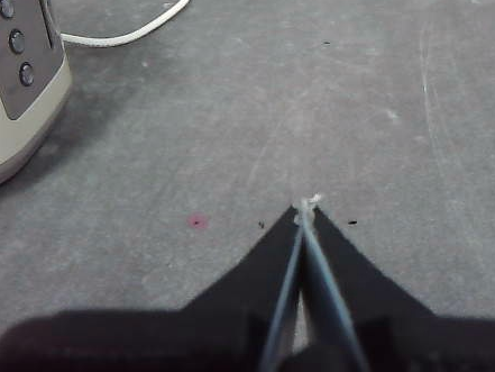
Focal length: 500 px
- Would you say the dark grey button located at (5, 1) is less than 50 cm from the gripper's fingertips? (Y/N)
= Y.
